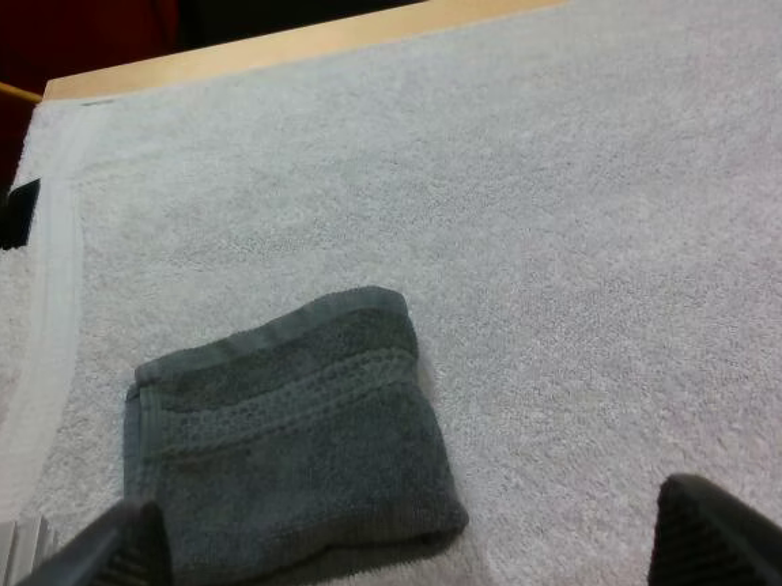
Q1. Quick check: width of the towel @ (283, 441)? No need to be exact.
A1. 0.14 metres

